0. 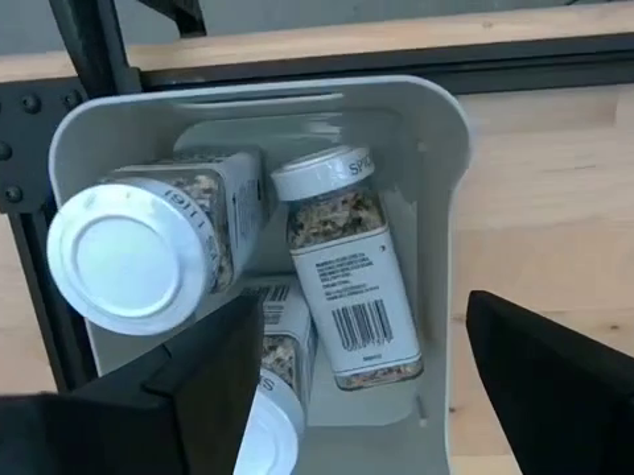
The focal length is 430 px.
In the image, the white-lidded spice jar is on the left.
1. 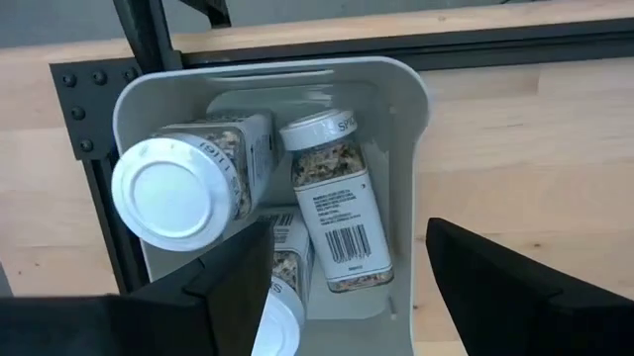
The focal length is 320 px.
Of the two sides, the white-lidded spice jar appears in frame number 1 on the left.
